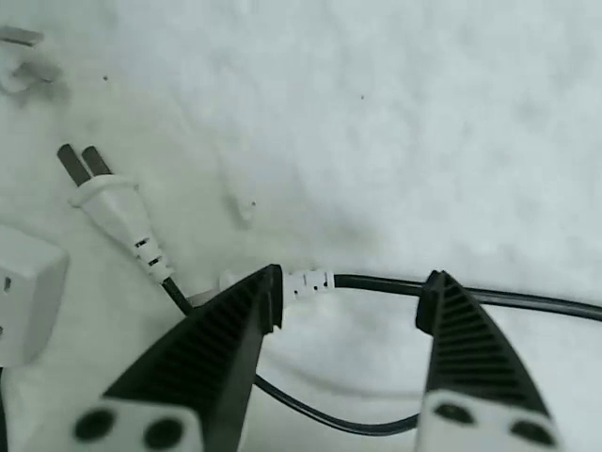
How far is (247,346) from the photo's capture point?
0.345 feet

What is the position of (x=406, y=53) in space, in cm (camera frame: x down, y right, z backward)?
(-5.0, 3.3, -12.8)

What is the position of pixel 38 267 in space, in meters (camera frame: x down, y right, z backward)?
(0.019, -0.099, -0.166)

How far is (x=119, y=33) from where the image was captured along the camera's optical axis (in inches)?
5.41

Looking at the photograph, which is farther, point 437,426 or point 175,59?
point 175,59

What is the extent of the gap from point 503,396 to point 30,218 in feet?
0.572

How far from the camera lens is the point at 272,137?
0.142m

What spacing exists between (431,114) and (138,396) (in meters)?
0.110

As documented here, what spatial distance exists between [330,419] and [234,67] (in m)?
0.135

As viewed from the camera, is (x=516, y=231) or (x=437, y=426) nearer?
(x=437, y=426)

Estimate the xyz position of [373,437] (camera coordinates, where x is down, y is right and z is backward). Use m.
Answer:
(0.091, 0.033, -0.180)

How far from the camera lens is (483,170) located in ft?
0.445

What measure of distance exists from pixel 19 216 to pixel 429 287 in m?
0.159

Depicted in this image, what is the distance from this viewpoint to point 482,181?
5.38 inches

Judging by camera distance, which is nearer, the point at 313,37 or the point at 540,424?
the point at 540,424

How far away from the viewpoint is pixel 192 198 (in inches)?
6.01

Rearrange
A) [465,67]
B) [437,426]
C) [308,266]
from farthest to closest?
[308,266] → [465,67] → [437,426]

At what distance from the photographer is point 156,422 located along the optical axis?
0.073 m

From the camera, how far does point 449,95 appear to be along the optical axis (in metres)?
0.130

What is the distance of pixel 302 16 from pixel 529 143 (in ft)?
0.258

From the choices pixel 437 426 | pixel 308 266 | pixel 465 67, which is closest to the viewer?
pixel 437 426

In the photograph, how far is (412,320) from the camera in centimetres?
15.7
